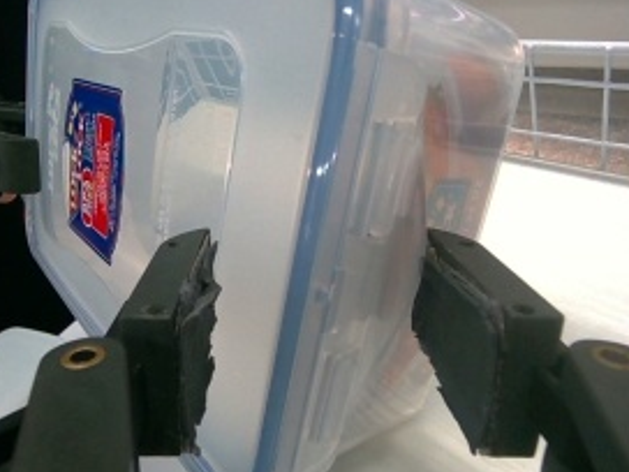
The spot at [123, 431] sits 4.9 cm from the camera.
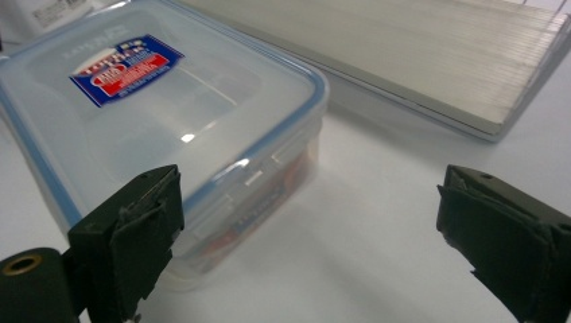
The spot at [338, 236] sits 16.4 cm from the camera.
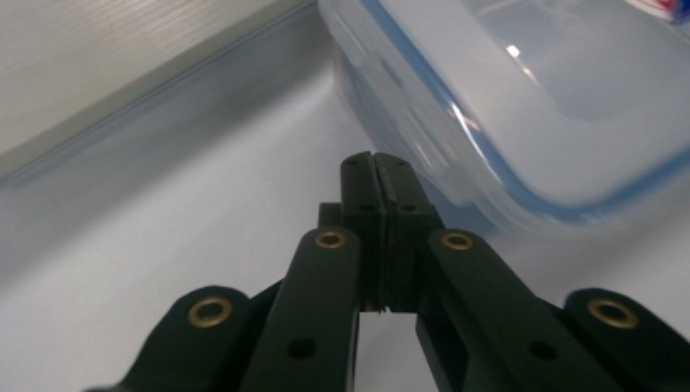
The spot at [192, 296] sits 6.5 cm from the camera.
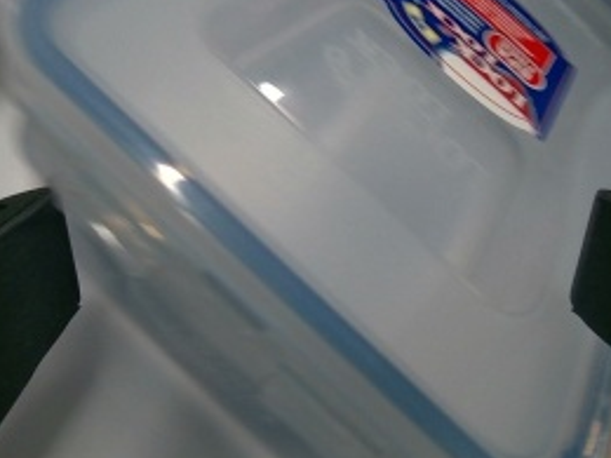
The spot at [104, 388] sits 11.9 cm from the camera.
